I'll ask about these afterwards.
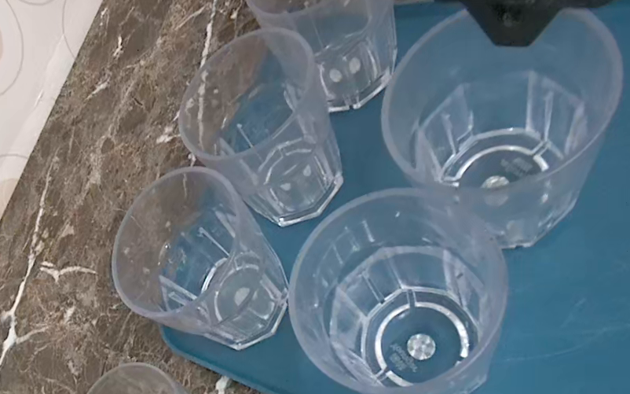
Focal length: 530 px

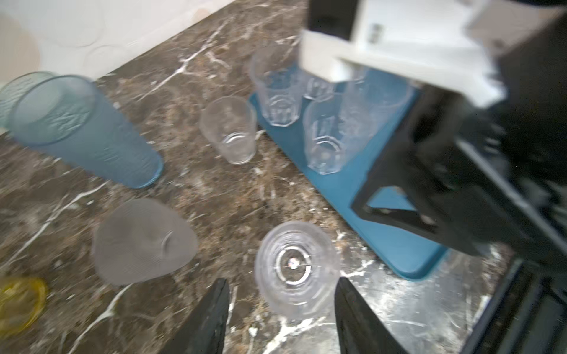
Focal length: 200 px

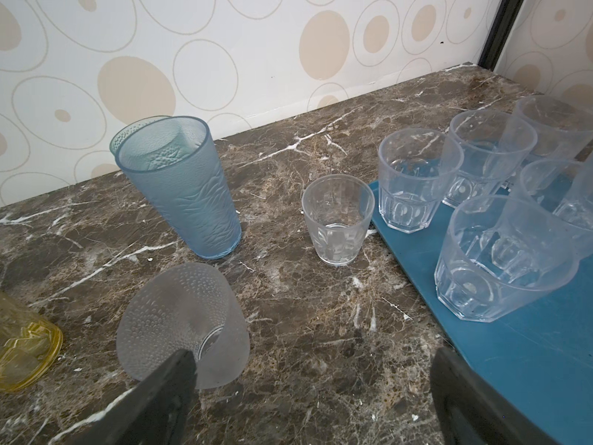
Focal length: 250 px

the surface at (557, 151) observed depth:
263mm.
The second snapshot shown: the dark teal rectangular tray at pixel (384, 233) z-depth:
288mm.
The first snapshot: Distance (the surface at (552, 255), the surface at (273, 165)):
148mm.
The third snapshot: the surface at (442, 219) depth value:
310mm.
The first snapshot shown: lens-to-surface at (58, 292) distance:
412mm.
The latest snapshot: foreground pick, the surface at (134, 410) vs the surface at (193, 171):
The surface at (134, 410).
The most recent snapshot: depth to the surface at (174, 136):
266mm.
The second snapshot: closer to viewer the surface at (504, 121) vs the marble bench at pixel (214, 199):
The surface at (504, 121).
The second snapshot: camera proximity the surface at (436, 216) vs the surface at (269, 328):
The surface at (436, 216).
